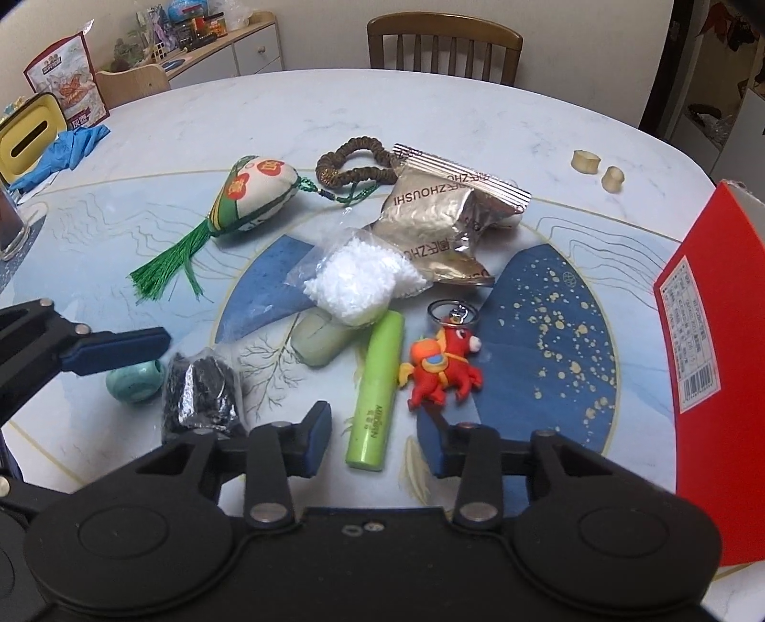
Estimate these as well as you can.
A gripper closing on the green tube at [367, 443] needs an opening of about 1.7 centimetres.
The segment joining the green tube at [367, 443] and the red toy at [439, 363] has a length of 5.2 centimetres.
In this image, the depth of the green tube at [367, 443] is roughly 15.1 centimetres.
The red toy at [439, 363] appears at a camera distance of 17.1 centimetres.
